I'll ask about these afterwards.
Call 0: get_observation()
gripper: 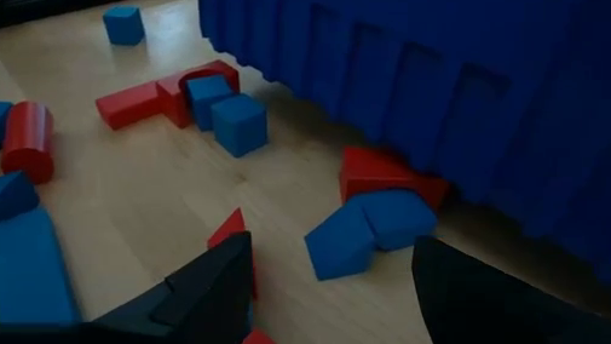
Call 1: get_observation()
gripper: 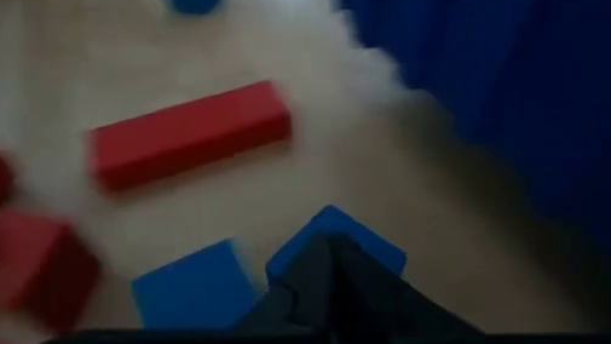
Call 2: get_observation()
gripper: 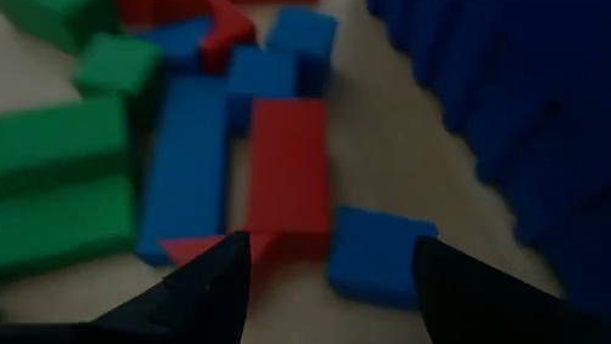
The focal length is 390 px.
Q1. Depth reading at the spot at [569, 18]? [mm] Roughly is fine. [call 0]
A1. 138 mm

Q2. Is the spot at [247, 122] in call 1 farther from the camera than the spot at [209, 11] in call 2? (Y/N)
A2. N

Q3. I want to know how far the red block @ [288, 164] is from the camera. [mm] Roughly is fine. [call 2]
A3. 152 mm

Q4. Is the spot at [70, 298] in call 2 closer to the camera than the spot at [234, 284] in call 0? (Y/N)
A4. N

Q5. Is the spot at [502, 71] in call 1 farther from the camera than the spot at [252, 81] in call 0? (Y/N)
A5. N

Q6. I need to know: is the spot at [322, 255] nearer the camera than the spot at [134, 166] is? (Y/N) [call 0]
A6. Y

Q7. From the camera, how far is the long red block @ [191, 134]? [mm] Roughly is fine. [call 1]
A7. 162 mm

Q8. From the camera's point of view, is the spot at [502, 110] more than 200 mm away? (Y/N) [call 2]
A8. N

